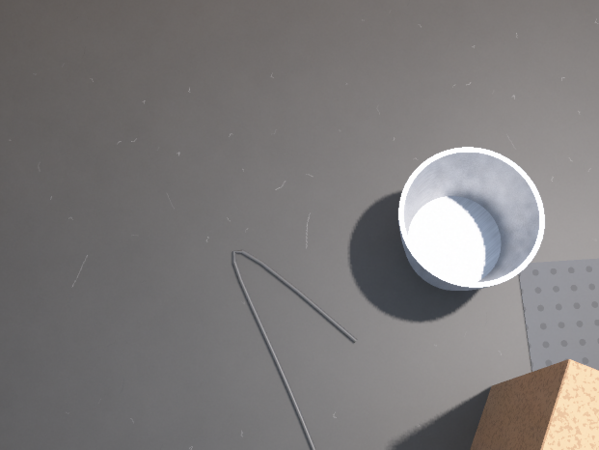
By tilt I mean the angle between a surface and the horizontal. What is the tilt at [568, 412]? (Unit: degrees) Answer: 0
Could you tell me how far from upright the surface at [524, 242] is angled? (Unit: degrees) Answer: 8
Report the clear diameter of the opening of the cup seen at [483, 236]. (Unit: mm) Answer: 89
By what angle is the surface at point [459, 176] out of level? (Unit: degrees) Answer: 81
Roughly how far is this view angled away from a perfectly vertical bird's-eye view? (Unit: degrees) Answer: 15
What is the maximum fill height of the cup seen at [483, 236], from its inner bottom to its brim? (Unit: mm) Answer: 66
